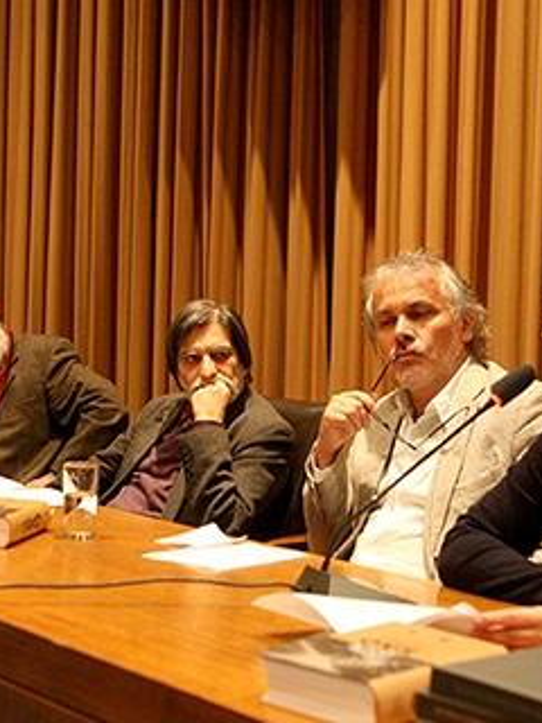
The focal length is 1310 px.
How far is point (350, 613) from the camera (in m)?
1.470
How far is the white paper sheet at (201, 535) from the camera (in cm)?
221.0
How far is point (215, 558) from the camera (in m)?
2.063
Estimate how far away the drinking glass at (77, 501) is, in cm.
227.7
